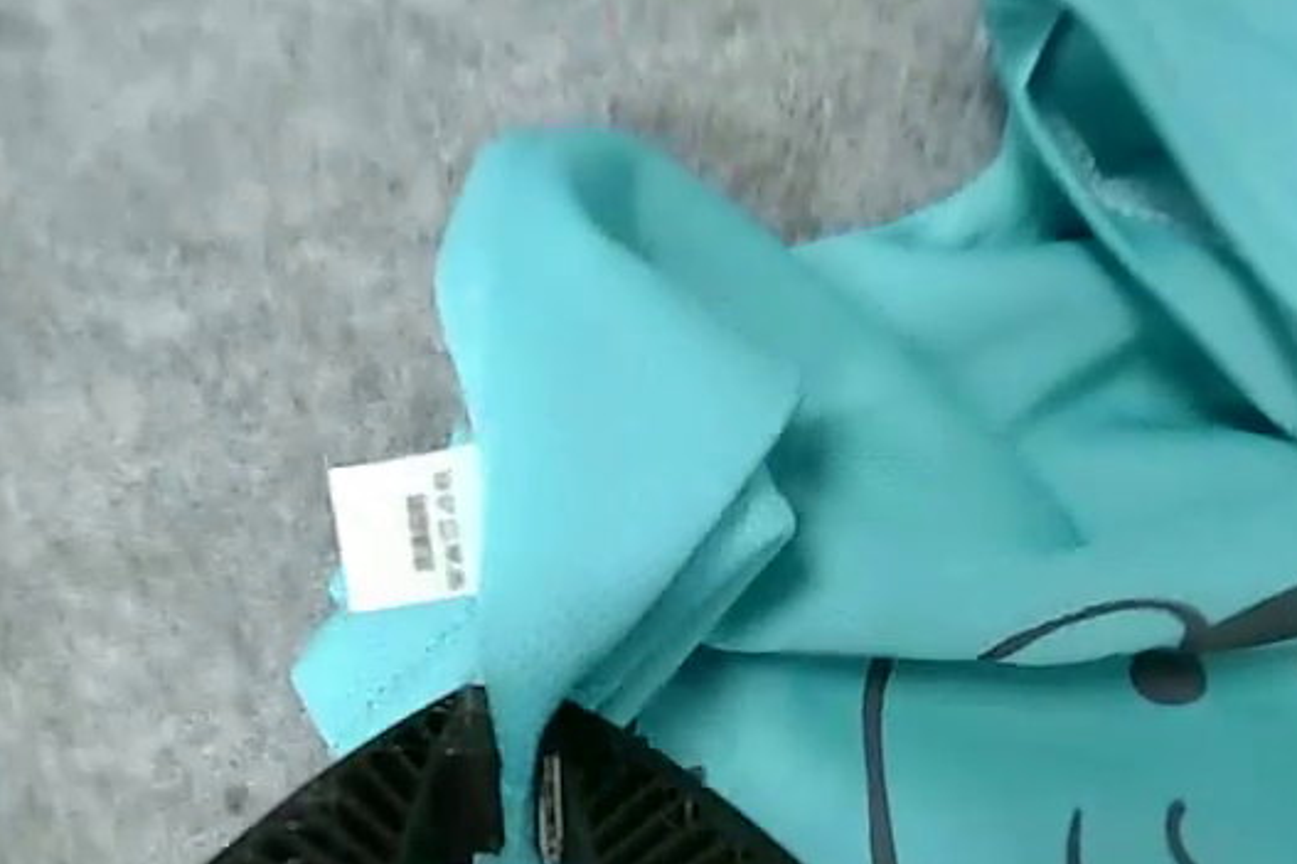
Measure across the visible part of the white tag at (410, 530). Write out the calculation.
True span ≈ 1.9 cm
Endpoints: (398, 459), (423, 602)
Span in the image = √((423 − 398)² + (602 − 459)²) = 145 px
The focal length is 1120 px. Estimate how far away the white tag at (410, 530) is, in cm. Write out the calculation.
Distance from the camera = focal length × true span / span in the image = 1120 × 1.9 / 145 = 14.7 cm
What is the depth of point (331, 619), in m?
0.149
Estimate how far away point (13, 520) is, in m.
0.148
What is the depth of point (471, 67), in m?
0.145
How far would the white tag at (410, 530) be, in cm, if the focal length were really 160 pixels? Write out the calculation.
Distance from the camera = focal length × true span / span in the image = 160 × 1.9 / 145 = 2.1 cm
